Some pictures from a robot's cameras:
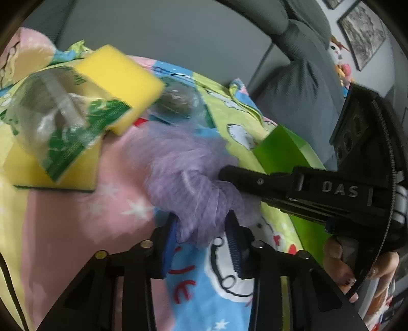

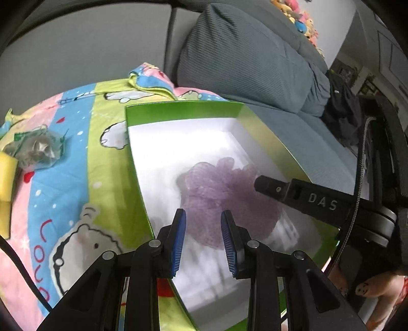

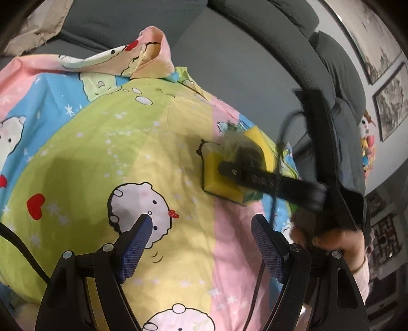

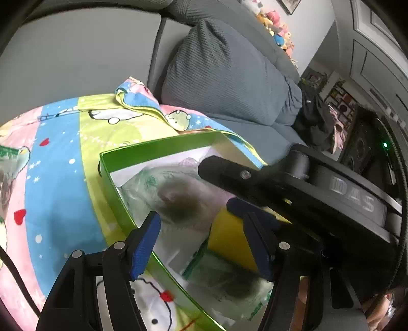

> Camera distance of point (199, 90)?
39.7cm
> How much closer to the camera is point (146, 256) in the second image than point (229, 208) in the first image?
4.5cm
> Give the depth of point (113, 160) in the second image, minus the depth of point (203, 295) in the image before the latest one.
7.2cm
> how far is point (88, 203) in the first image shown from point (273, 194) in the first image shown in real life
14.0cm
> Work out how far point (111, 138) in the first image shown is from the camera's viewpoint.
14.7cm
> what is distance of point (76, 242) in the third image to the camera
9.2cm
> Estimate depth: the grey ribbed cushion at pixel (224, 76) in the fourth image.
38.4cm
